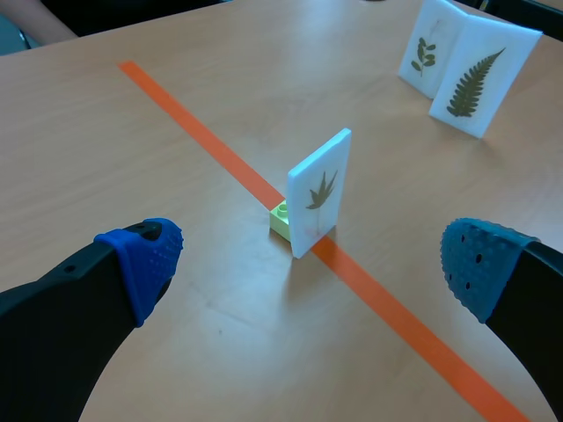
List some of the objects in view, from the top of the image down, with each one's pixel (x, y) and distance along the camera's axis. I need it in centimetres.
white leaf print card: [439, 25]; 37.7 cm
white leaf print card: [487, 55]; 32.9 cm
white leaf print card: [315, 186]; 21.6 cm
light green toy brick: [279, 222]; 26.7 cm
orange tape strip: [490, 403]; 20.7 cm

